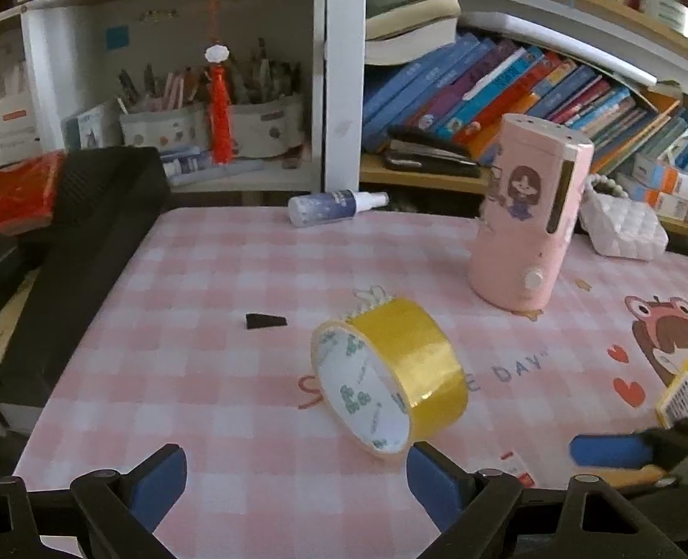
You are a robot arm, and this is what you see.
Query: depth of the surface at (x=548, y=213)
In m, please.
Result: ~0.325 m.
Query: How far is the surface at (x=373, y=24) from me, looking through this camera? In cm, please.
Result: ~46.1 cm.
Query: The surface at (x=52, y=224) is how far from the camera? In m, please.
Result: ~0.375 m.
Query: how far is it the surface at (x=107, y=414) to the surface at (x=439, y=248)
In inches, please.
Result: ~13.9 in.
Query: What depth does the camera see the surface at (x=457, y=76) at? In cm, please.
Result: ~53.0 cm.
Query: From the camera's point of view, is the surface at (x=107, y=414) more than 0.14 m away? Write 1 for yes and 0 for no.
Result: 1
